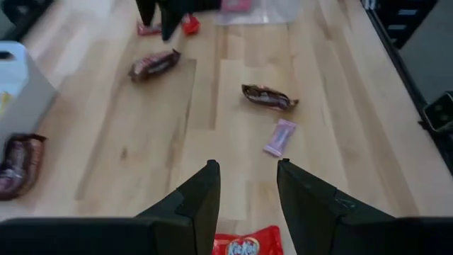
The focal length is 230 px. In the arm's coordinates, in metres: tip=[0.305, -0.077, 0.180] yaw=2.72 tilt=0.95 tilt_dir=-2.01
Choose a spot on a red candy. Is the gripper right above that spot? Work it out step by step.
Red candy: at (260, 243)
Spot straight below the gripper: (235, 236)
Gap right in the picture ≈ 0.027 m
Gap up in the picture ≈ -0.008 m
Picture right, in the arm's axes = (cos(yaw), sin(yaw)) = (cos(2.72), sin(2.72)) = (-0.912, 0.409)
Picture up, in the arm's axes = (-sin(yaw), cos(yaw)) = (-0.409, -0.912)
Move = gap right * picture right + gap up * picture up = 0.027 * (-0.912, 0.409) + (-0.008) * (-0.409, -0.912) = (-0.021, 0.018) m
Goal = tip + move = (0.305, -0.077) + (-0.021, 0.018) = (0.284, -0.059) m
Length of the move = sqrt((-0.021)^2 + 0.018^2) = 0.028 m
Lined up (within 0.02 m)? 0.028 >= 0.02, so no
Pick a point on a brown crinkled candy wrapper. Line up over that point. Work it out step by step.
Brown crinkled candy wrapper: at (262, 95)
Spot straight below the gripper: (235, 236)
Gap right in the picture ≈ 0.044 m
Gap up in the picture ≈ 0.195 m
Picture right, in the arm's axes = (cos(yaw), sin(yaw)) = (cos(2.72), sin(2.72)) = (-0.912, 0.409)
Picture up, in the arm's axes = (-sin(yaw), cos(yaw)) = (-0.409, -0.912)
Move = gap right * picture right + gap up * picture up = 0.044 * (-0.912, 0.409) + 0.195 * (-0.409, -0.912) = (-0.120, -0.160) m
Goal = tip + move = (0.305, -0.077) + (-0.120, -0.160) = (0.185, -0.237) m
Length of the move = sqrt((-0.120)^2 + (-0.160)^2) = 0.200 m
Already lined up (within 0.02 m)? 0.200 >= 0.02, so no
